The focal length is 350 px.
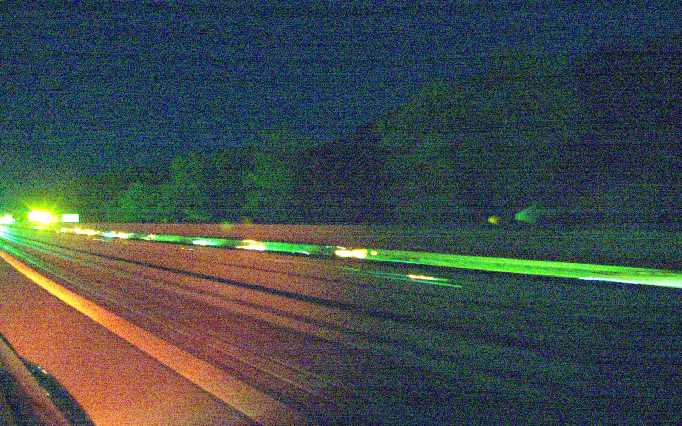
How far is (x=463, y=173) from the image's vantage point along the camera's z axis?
113 ft

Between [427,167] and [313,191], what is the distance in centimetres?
3927

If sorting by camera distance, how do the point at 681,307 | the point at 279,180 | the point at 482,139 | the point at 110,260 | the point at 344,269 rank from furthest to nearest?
the point at 279,180 > the point at 482,139 > the point at 344,269 > the point at 110,260 > the point at 681,307

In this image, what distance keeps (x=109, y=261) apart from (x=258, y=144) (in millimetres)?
49326

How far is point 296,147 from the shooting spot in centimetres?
5675

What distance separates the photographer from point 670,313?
1.65 metres

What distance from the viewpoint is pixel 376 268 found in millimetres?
13774

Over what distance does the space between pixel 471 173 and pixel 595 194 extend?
48.3 meters

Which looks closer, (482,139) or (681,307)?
(681,307)

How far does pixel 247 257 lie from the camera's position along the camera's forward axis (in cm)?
1476

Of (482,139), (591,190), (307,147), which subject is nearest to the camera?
(482,139)

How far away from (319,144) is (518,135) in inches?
1202

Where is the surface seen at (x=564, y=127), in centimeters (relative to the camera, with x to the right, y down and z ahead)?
(2191, -787, 3400)

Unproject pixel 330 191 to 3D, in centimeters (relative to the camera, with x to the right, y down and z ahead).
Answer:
(-104, -433, 7686)

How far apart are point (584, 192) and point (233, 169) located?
72772 mm

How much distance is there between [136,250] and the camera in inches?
1354

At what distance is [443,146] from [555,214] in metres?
13.6

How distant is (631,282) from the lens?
1808 mm

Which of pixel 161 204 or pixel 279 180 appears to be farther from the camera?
pixel 161 204

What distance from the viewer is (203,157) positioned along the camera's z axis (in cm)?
7272

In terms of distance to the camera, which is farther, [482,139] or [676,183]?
[676,183]

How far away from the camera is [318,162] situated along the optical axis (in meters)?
77.9

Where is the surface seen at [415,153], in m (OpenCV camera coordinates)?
(8.86, -6.31, 39.59)
